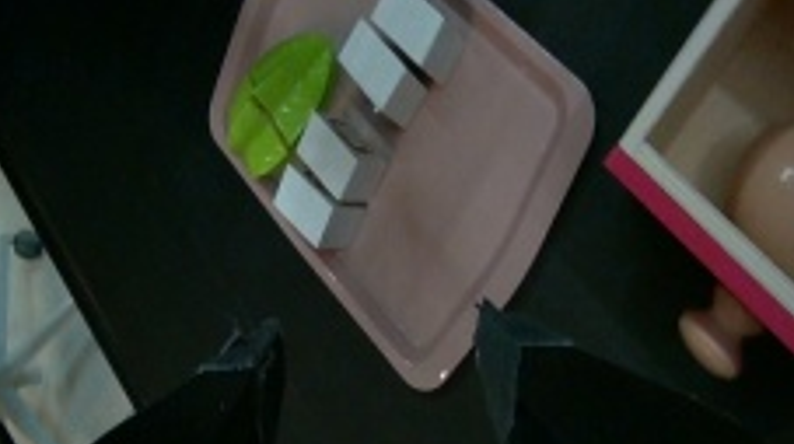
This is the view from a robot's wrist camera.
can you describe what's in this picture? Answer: a pink tray holding some white blocks and a green leaf-like object sits on a dark table, with part of an open drawer or box at the right and gripper fingers at the bottom.
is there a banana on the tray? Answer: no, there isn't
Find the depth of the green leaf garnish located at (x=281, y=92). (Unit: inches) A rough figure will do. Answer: About 14 in.
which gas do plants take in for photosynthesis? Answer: carbon dioxide
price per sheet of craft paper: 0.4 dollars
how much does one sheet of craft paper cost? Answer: 0.4 dollars
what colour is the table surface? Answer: the table surface is black.
